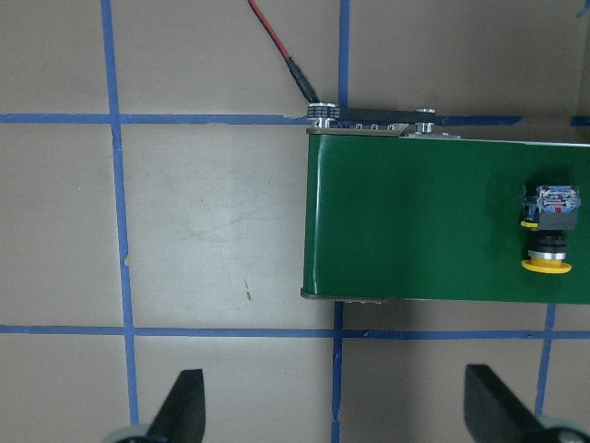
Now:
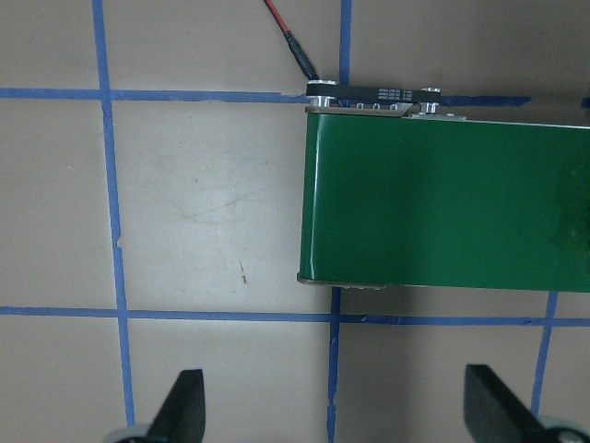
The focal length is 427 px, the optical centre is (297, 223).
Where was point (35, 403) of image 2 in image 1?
[41, 422]
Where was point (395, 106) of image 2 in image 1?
[392, 127]
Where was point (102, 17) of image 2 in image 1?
[113, 46]
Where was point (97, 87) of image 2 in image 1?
[107, 111]
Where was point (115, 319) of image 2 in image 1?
[122, 337]
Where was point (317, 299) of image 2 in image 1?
[320, 314]
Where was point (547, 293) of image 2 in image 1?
[545, 306]
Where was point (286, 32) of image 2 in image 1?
[287, 58]
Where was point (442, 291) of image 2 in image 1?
[443, 305]
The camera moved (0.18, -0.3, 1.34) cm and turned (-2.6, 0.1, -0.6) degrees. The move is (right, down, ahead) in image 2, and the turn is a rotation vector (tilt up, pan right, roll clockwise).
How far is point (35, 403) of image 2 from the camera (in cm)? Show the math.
In image 1: (41, 422)
Lens distortion: small
Corrected for the turn = (41, 422) rotated by (2.6, -0.1, 0.6) degrees = (43, 396)
Disparity in x = 43 − 35 = 8 px, too small to triangulate
Depth by eye ≈ 51.3 cm
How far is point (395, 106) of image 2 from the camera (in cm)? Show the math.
In image 1: (392, 127)
Lens distortion: small
Corrected for the turn = (392, 127) rotated by (2.6, -0.1, 0.6) degrees = (393, 107)
Disparity in x = 393 − 395 = -2 px, too small to triangulate
Depth by eye ≈ 36.9 cm
